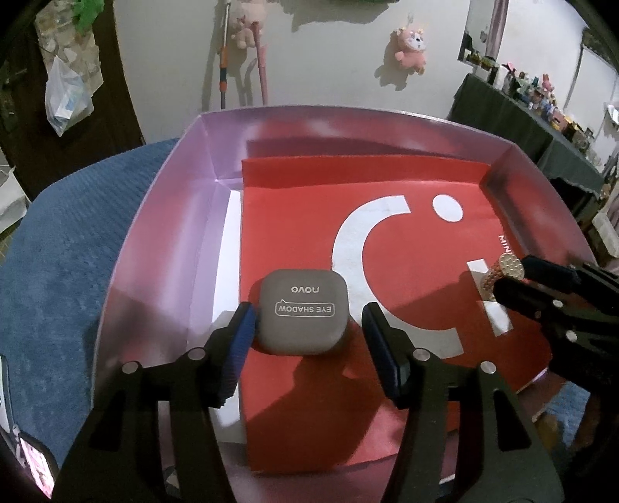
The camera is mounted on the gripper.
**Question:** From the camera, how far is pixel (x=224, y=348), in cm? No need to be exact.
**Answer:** Close to 8 centimeters.

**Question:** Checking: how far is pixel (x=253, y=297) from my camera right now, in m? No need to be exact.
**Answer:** That's 0.14 meters.

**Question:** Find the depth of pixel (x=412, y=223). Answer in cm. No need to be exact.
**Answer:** The camera is 18 centimeters from pixel (x=412, y=223).

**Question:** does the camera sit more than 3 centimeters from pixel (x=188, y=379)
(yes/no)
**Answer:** yes

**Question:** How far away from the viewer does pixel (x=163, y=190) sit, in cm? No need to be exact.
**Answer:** Somewhere near 11 centimeters.

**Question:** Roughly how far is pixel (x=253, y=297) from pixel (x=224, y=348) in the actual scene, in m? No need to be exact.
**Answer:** ~0.06 meters

